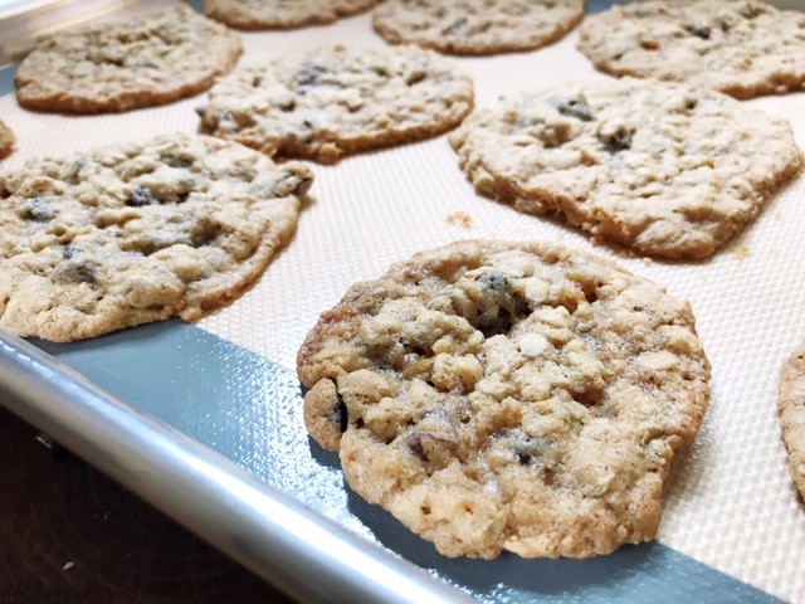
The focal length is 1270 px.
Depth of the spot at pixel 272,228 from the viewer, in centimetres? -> 31.1 centimetres
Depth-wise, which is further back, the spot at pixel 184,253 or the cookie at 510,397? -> the spot at pixel 184,253
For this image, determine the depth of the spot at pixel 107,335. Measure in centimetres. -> 28.2 centimetres
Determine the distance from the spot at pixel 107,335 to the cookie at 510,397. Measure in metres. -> 0.093 metres
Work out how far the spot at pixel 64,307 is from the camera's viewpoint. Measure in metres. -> 0.282 metres
